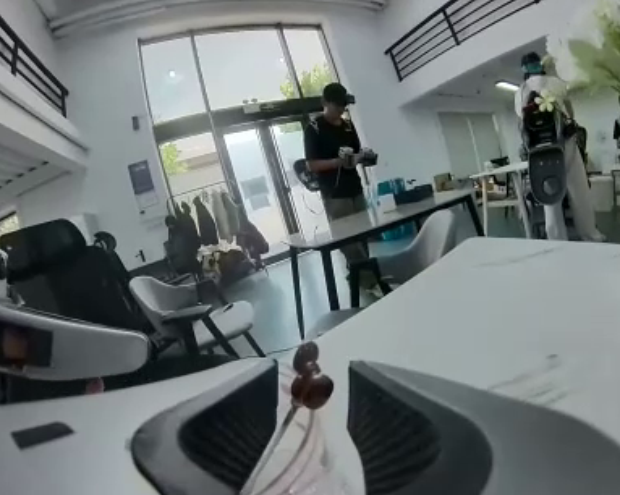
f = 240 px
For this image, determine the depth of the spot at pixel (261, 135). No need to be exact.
About 380 cm
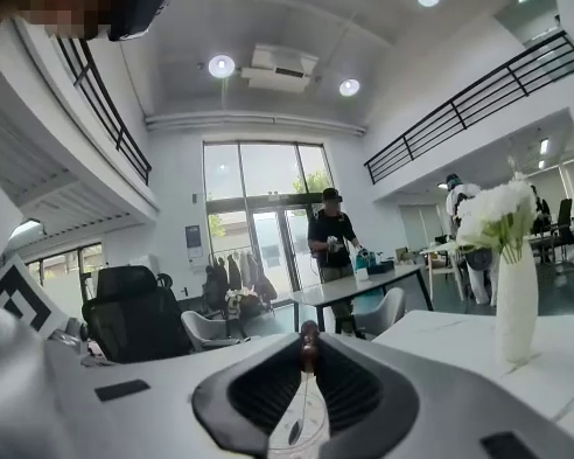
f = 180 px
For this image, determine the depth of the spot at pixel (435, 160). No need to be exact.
About 285 cm
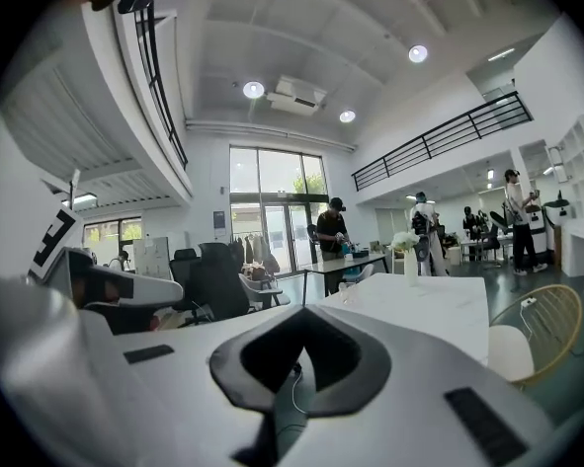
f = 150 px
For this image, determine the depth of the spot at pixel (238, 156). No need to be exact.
About 428 cm
